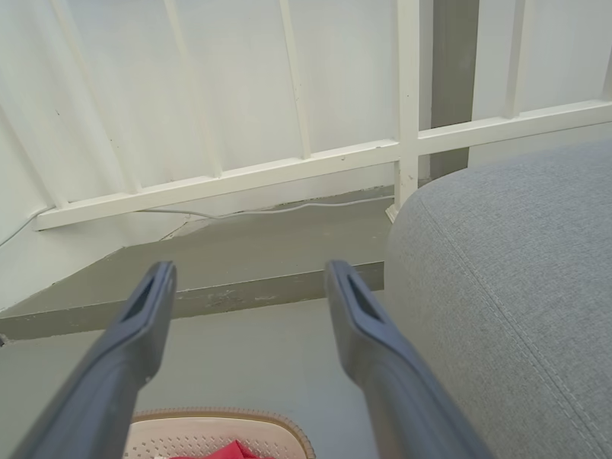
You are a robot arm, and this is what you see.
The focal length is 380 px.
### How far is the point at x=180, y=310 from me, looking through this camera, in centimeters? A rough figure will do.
77 cm.

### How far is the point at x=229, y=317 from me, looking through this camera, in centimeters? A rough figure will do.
77 cm.

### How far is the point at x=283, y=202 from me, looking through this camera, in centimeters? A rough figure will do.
101 cm.

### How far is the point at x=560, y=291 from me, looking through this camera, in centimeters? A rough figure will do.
29 cm.

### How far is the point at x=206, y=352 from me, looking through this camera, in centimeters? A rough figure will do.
69 cm.

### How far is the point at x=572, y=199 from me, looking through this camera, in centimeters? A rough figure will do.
36 cm.

